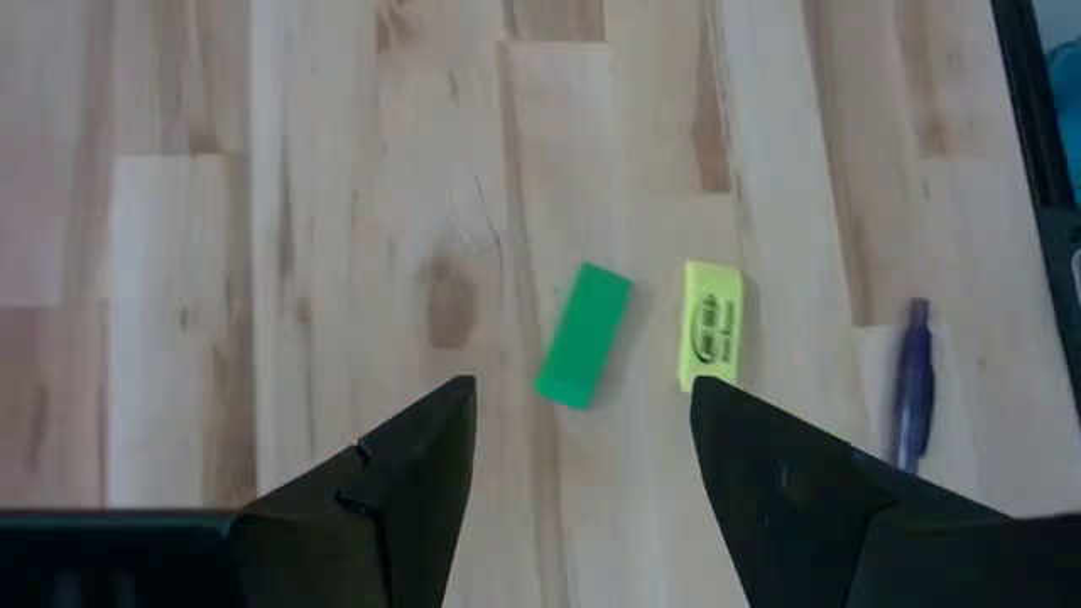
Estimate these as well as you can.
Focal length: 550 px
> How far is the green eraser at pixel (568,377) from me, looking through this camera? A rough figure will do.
About 192 mm.
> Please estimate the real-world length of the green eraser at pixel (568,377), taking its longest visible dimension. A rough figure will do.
About 49 mm.
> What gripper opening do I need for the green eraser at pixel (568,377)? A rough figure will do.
About 20 mm.
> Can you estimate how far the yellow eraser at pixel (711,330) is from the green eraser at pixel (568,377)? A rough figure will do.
About 57 mm.
